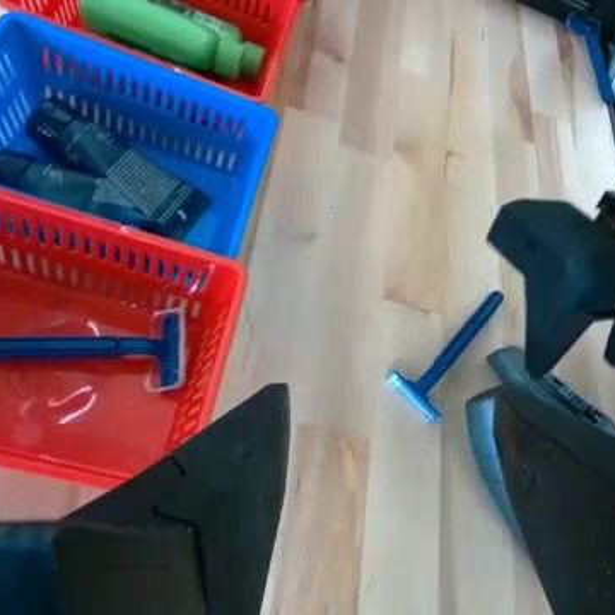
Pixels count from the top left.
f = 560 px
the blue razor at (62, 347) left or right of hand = left
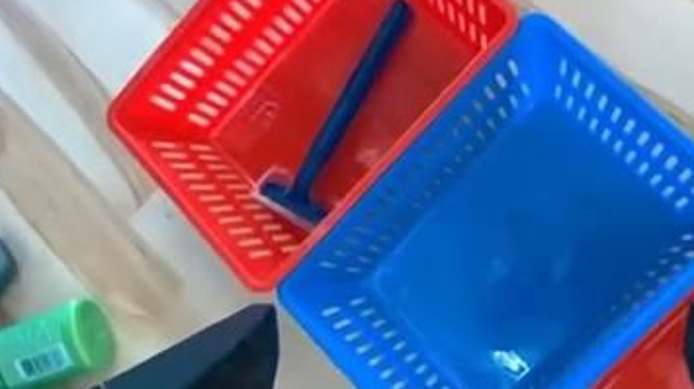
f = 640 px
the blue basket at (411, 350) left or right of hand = left
